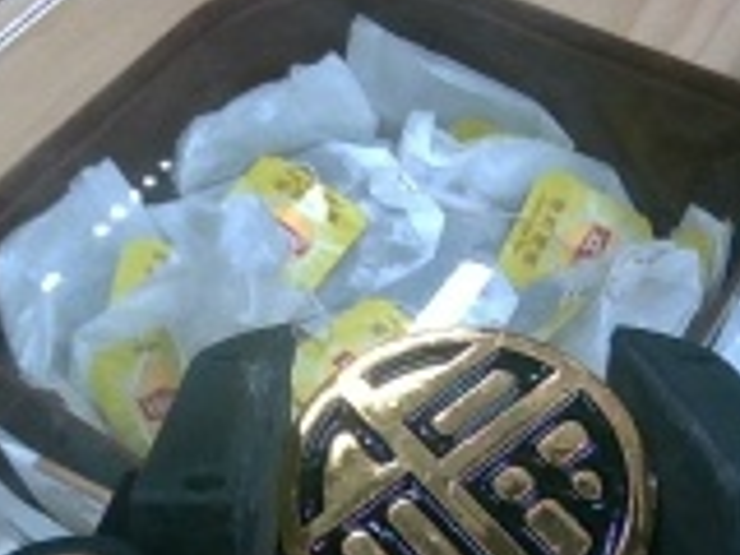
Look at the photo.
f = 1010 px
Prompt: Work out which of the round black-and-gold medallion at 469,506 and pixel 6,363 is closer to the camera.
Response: the round black-and-gold medallion at 469,506

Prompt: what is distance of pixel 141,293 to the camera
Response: approx. 19.4 cm

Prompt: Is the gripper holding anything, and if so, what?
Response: It seems to be holding a round gold-and-black object with a raised pattern.

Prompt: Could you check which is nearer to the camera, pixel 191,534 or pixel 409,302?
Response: pixel 191,534

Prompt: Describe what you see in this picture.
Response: A dark container of wrapped tea bags with yellow tags sits on a wooden surface, with a round gold-and-black object between two dark gripper jaws in front.

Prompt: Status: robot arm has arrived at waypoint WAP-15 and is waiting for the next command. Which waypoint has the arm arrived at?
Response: WAP-15

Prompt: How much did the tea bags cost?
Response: Can't tell from the photo.

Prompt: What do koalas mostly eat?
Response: Koalas mostly eat eucalyptus leaves.

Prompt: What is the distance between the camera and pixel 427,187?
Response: approx. 23.2 cm

